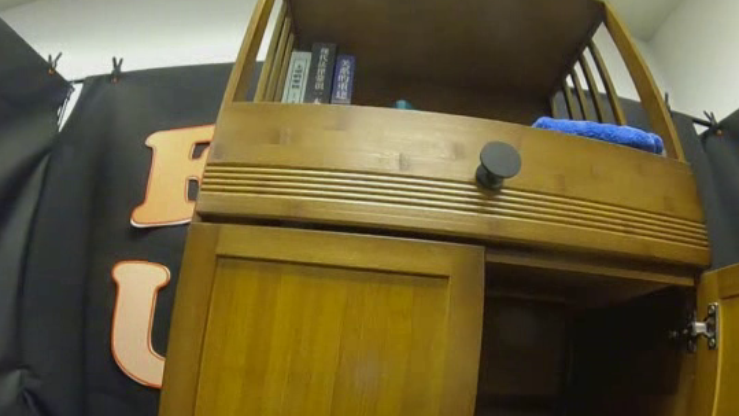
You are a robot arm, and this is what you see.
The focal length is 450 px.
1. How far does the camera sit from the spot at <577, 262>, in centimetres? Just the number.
38.7
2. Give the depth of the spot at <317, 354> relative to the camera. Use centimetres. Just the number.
33.9
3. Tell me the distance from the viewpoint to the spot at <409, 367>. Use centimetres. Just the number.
33.8
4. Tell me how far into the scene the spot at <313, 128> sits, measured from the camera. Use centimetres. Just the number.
43.6
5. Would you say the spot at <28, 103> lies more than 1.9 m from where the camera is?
No.
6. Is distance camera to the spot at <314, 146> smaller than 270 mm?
No.
